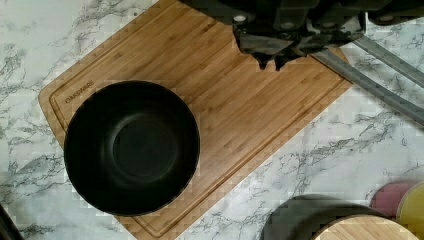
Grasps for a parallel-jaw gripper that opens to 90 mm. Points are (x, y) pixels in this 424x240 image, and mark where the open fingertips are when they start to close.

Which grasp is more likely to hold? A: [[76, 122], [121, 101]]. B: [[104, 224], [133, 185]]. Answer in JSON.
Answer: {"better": "B", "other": "slips"}

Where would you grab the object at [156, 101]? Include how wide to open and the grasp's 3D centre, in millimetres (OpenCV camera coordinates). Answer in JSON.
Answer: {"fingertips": [[60, 178], [113, 153]], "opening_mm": 75, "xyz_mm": [-171, 64, 408]}

